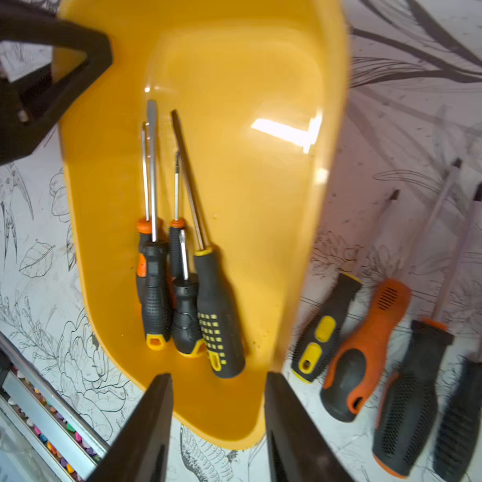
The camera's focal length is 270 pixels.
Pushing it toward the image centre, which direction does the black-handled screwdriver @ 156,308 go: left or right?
right
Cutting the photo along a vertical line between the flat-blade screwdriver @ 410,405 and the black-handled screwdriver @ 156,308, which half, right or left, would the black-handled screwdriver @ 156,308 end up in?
left
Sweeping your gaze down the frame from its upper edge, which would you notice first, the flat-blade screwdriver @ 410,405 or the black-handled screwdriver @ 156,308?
the black-handled screwdriver
